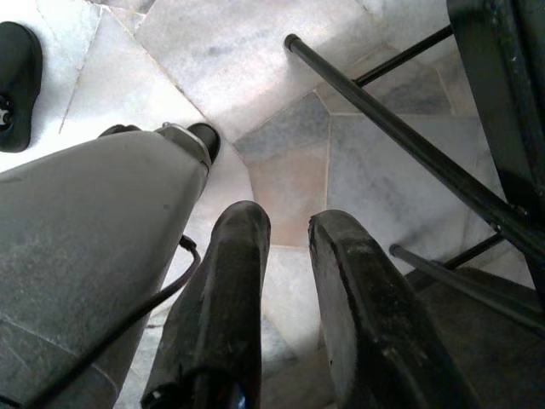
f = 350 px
Q: What's the distance to the spot at pixel [188, 56] from the camera position (cm)? Format: JSON
A: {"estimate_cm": 57.3}
Q: Tell me the distance from the camera to the spot at pixel [321, 144]. I need it in cm. Format: JSON
A: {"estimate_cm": 63.2}
Q: Is it the spot at pixel [295, 222] or the spot at pixel [161, 30] that's farther from the camera? Format: JSON
A: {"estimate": "spot at pixel [295, 222]"}
Q: I'm wondering how far the spot at pixel [271, 42] is from the spot at pixel [100, 46]. I need it in cm. Format: JSON
A: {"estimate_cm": 27.6}
Q: Taking depth into account, what's the distance between the spot at pixel [161, 30] and the spot at pixel [240, 184] (cm)? Format: JSON
A: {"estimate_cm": 28.6}
